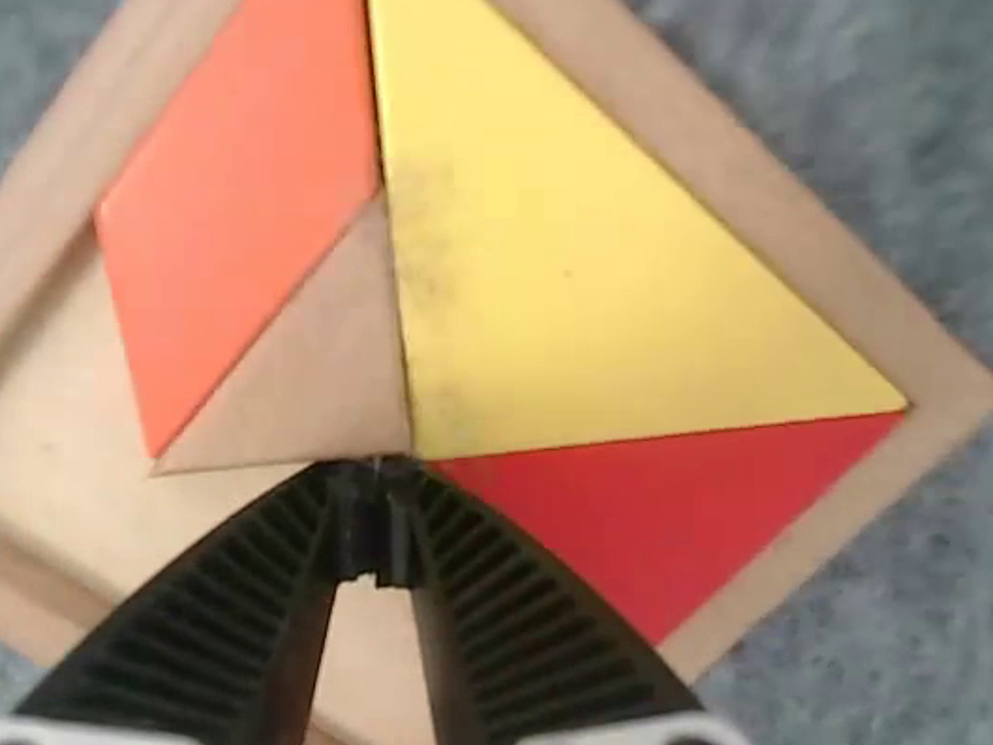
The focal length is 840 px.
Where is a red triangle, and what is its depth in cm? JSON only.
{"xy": [656, 516], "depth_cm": 12.4}
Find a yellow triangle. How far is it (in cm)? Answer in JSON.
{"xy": [580, 304], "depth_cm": 11.2}
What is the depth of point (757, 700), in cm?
14.7
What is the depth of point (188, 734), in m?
0.077
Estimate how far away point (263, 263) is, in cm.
10.9
